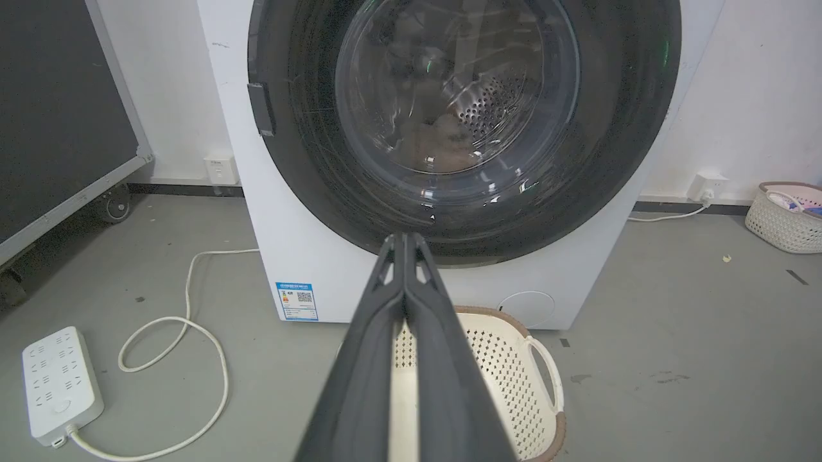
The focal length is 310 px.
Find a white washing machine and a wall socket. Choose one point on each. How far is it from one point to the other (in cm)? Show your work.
White washing machine: at (452, 119), depth: about 45.0 cm
Wall socket: at (711, 181), depth: about 103.0 cm
Offset in the image plane: about 97.1 cm
Depth offset = 103.0 - 45.0 = 58.0 cm
Total distance = sqrt(offset in the image plane^2 + depth offset^2) = sqrt(97.1^2 + 58.0^2) = 113.1 cm
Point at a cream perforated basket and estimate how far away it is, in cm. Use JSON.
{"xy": [501, 341], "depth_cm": 54.6}
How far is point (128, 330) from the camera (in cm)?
65.6
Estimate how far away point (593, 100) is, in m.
0.367
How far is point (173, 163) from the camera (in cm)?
106.9
